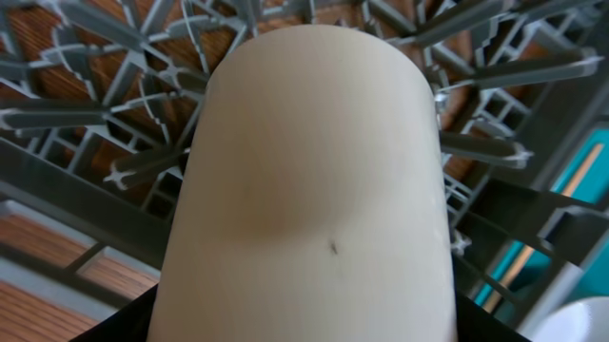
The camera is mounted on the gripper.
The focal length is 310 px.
camera to pixel (242,58) distance pls
Give it in centimeters. 8.4 centimeters
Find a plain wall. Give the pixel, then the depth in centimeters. No plain wall in view, so I can't say.
Guess how far the cup near (304,190) is from the lens. Give it in centimeters. 6.3 centimeters
Which one is farther, camera-wise: pixel (225,154) or pixel (72,54)? pixel (72,54)
